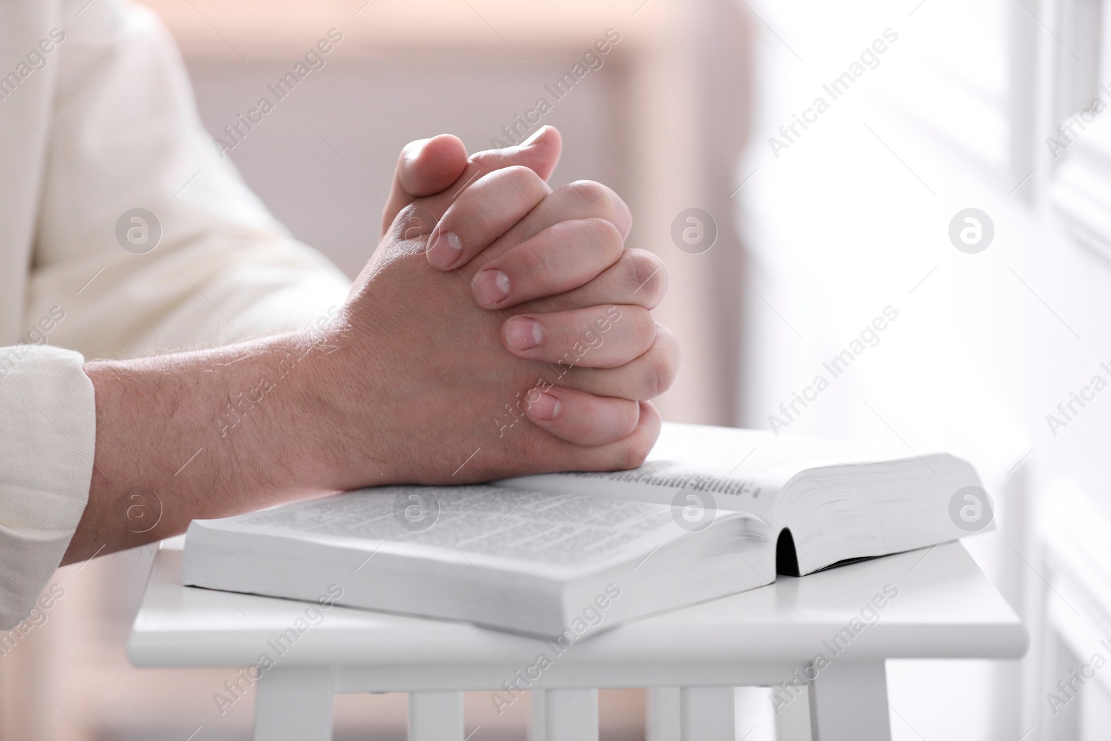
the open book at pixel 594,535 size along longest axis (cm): 27.0
